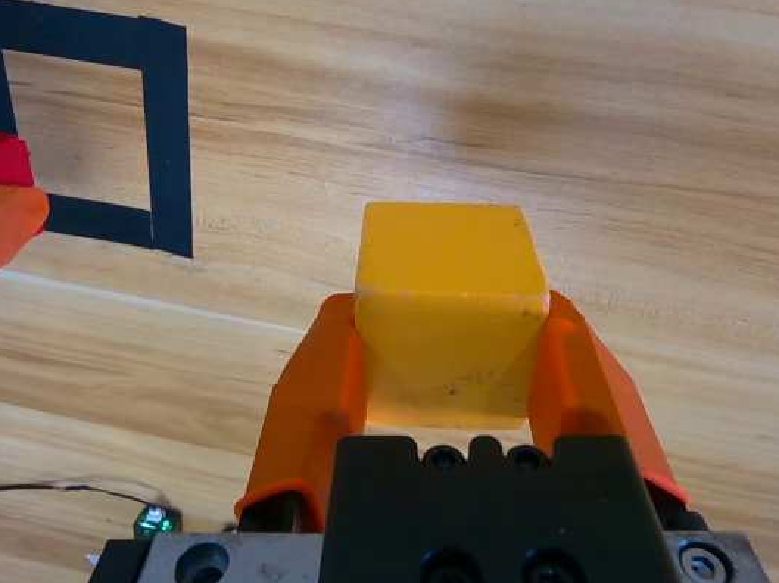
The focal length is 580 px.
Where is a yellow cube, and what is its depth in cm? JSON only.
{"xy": [451, 289], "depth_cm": 12.4}
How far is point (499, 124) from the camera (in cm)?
22.6
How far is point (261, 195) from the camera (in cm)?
25.3
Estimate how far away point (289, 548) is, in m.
0.078
